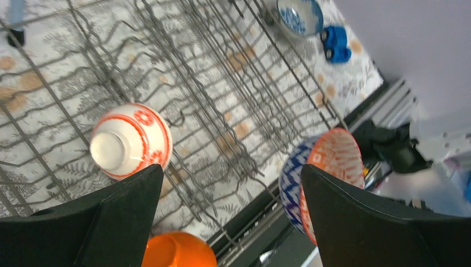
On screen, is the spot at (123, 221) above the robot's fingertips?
No
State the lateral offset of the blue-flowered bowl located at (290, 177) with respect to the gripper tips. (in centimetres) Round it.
5 cm right
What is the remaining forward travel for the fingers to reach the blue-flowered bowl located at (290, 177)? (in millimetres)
31 mm
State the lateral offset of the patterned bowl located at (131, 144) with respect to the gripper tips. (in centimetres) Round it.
13 cm left
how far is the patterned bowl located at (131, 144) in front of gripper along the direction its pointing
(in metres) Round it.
0.10 m
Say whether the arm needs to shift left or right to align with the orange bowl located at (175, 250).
Left
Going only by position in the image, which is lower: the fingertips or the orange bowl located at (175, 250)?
The orange bowl located at (175, 250)
